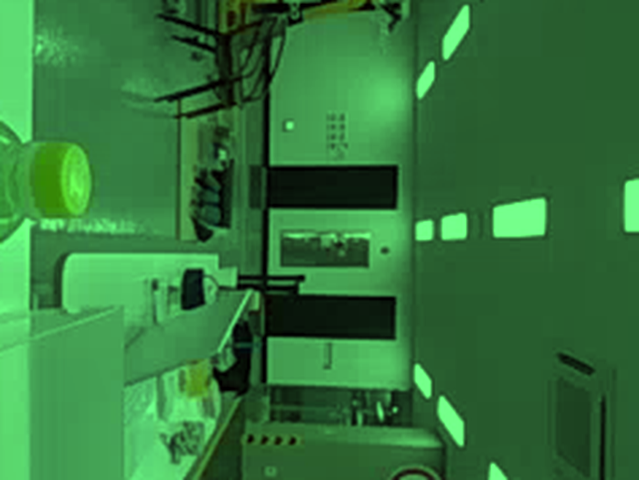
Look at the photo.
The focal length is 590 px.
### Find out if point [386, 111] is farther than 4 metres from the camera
Yep

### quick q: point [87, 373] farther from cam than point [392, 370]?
Nope

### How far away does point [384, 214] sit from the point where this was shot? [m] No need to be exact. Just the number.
7.9

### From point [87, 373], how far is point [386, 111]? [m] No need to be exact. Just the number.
7.8

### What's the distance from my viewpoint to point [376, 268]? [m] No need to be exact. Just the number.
7.9

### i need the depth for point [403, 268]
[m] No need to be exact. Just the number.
8.0

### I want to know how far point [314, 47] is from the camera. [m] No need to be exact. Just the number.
7.8

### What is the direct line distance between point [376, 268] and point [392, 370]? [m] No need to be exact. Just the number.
1.4

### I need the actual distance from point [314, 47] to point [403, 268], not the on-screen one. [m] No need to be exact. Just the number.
3.2

